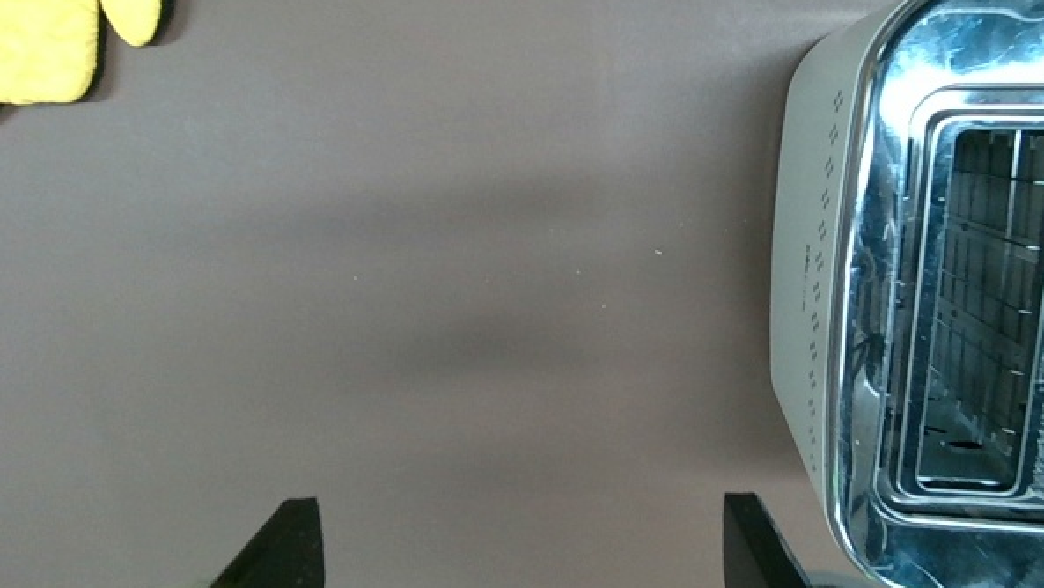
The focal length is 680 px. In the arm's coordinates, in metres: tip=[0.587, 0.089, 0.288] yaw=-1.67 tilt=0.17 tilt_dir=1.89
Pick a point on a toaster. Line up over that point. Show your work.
Toaster: at (902, 358)
Spot straight below the gripper: (617, 269)
Error right in the picture: about 0.122 m
Error up in the picture: about 0.003 m
Picture right, in the arm's axes = (cos(yaw), sin(yaw)) = (cos(-1.67), sin(-1.67)) = (-0.099, -0.995)
Picture up, in the arm's axes = (-sin(yaw), cos(yaw)) = (0.995, -0.099)
Move = error right * picture right + error up * picture up = 0.122 * (-0.099, -0.995) + 0.003 * (0.995, -0.099) = (-0.009, -0.122) m
Goal = tip + move = (0.587, 0.089) + (-0.009, -0.122) = (0.578, -0.033) m
Length of the move = sqrt((-0.009)^2 + (-0.122)^2) = 0.122 m
Lined up already (within 0.02 m)? 0.122 >= 0.02, so no
